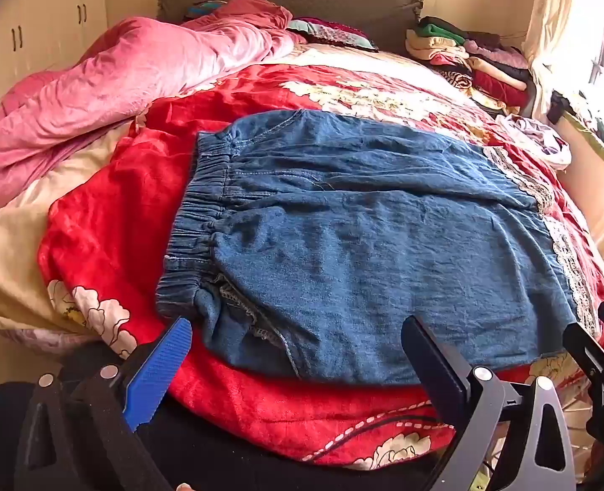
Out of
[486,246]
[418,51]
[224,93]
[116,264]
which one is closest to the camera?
[116,264]

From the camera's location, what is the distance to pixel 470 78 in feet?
3.833

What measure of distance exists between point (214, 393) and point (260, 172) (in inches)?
7.28

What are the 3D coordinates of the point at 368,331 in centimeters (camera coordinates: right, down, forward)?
(4.6, 5.9, 16.7)

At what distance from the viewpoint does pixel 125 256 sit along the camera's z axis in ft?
0.615

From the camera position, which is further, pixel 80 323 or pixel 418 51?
pixel 418 51

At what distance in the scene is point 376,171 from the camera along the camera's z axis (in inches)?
10.00

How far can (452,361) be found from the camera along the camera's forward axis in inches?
2.77

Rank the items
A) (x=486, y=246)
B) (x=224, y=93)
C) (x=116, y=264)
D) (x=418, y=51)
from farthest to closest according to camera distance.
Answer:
(x=418, y=51)
(x=224, y=93)
(x=486, y=246)
(x=116, y=264)

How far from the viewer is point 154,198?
215 millimetres

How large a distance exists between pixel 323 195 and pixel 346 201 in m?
0.022

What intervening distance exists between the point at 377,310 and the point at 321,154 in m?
0.163

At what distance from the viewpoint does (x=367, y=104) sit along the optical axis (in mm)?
392

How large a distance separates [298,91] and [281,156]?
213 mm

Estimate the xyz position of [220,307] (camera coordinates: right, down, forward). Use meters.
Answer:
(-0.052, 0.039, 0.156)

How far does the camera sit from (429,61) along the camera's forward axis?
1263 millimetres

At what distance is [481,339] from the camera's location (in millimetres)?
165

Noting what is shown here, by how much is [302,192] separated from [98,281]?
191mm

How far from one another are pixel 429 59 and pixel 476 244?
5.777 ft

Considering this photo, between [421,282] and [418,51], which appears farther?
[418,51]

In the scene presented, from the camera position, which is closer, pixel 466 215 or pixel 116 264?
pixel 116 264

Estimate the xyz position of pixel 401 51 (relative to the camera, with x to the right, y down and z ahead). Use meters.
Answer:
(0.819, -1.570, 1.543)

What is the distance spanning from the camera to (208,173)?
224 mm
